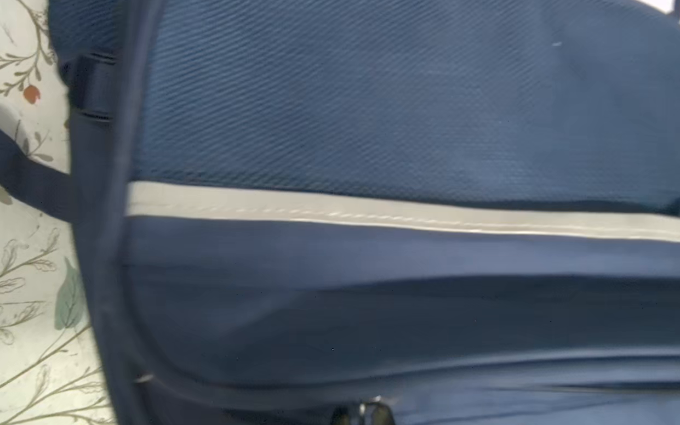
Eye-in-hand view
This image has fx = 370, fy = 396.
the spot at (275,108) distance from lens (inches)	4.4
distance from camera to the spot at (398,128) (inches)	4.5
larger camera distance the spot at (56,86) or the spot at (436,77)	spot at (56,86)
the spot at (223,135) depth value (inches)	4.2
